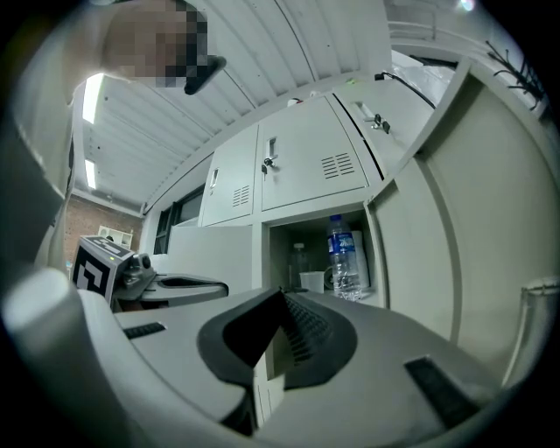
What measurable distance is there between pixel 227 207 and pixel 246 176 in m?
0.122

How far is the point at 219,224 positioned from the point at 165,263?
1219 millimetres

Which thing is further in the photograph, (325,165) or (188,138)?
(188,138)

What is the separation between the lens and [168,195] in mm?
2390

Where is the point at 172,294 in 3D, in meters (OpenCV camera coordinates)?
(-0.117, 0.078, 0.111)

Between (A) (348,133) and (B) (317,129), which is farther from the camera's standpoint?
(B) (317,129)

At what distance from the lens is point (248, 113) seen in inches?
51.60

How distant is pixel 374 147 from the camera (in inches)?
9.15

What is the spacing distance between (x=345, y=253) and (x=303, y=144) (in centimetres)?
31.5

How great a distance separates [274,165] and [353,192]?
23.2cm

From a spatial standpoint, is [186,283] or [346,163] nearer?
[186,283]

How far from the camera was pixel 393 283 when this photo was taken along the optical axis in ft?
0.556

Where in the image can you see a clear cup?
(312, 280)

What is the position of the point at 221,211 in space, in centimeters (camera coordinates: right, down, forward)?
(-20.2, -4.0, 43.4)

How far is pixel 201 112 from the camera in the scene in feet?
3.886

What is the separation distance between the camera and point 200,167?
69.51 inches

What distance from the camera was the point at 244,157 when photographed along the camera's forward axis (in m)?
0.459

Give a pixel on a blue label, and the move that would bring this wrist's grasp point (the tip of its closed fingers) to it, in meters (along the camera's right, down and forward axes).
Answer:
[341,242], offset (0.156, -0.005, 0.195)

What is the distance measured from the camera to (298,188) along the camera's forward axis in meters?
0.315
